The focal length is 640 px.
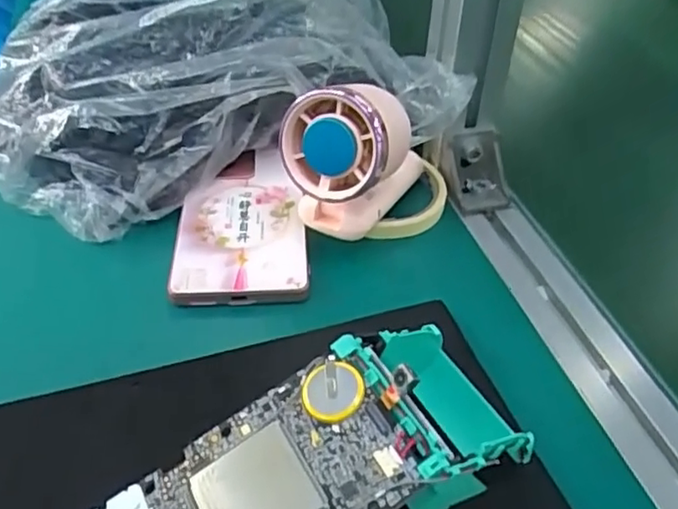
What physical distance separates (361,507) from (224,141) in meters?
0.250

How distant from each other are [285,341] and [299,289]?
38 millimetres

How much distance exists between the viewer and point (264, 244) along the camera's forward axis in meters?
0.375

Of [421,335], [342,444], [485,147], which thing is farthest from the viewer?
[485,147]

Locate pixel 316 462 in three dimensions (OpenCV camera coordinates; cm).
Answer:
(-0.8, 7.7, 23.6)

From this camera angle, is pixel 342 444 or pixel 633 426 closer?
pixel 342 444

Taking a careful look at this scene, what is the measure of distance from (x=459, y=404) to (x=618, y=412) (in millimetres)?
84

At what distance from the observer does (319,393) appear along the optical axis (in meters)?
0.251

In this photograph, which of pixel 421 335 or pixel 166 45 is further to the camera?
pixel 166 45

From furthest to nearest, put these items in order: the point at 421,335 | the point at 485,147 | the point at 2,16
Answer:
1. the point at 2,16
2. the point at 485,147
3. the point at 421,335

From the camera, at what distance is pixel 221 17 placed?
0.452m

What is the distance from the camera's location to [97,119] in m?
0.382

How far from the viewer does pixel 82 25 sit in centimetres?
51.0

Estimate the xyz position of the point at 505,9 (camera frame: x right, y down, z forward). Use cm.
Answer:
(10.2, -14.9, 39.2)

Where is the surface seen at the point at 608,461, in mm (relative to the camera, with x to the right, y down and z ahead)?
(129, 99, 307)

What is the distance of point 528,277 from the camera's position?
0.389 meters

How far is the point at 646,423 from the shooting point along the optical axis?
31.9 centimetres

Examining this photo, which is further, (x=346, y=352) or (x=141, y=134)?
(x=141, y=134)

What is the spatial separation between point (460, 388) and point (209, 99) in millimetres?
221

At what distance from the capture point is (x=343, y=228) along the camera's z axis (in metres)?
0.371

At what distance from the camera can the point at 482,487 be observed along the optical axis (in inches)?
10.31

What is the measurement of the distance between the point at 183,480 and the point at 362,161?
0.176 metres

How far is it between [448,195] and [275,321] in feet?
0.479
